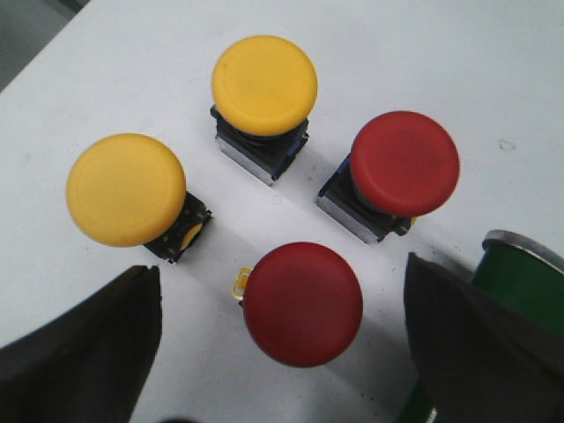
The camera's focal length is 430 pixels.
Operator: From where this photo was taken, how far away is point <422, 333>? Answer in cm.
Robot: 10.8
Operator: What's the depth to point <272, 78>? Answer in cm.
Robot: 15.4
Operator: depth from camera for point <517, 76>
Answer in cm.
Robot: 24.7
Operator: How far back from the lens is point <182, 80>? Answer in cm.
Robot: 23.3
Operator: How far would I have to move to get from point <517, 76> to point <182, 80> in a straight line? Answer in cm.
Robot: 18.7
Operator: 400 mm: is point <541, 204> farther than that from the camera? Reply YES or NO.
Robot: NO
